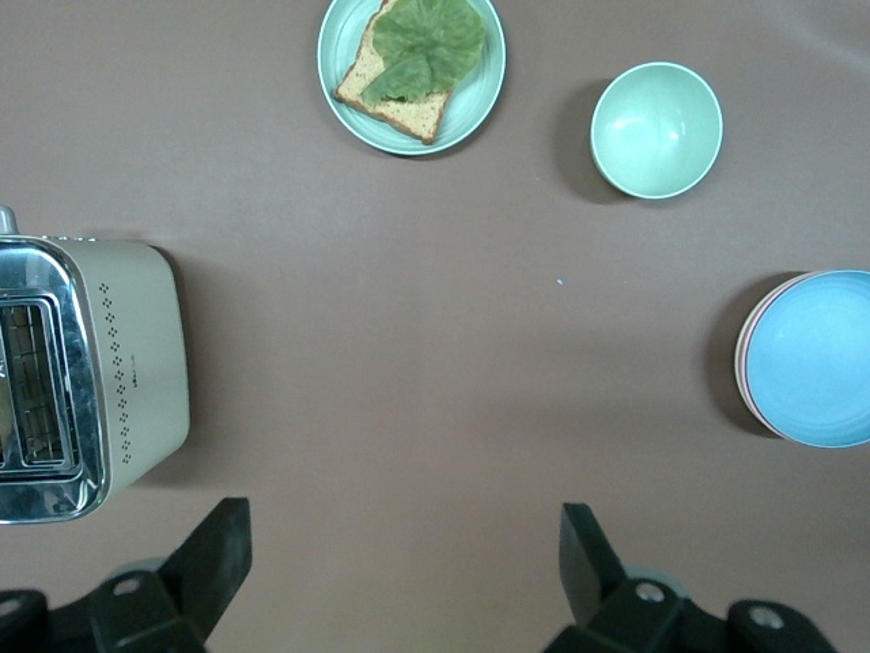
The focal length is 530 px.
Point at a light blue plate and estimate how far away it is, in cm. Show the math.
Pixel: (808, 353)
Opposite edges: (807, 278), (807, 442)
Apparent size = 442 - 278 = 164 px
Real size: about 18.7 cm
Distance from the camera = focal length * real size / apparent size = 530 * 18.7 / 164 = 60.4 cm
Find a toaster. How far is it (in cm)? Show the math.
Pixel: (95, 404)
Opposite edges: (94, 238), (94, 509)
Apparent size = 509 - 238 = 271 px
Real size: about 25.0 cm
Distance from the camera = focal length * real size / apparent size = 530 * 25.0 / 271 = 48.9 cm
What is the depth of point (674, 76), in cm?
53.9
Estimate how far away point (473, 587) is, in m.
0.656
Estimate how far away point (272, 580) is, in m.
0.655
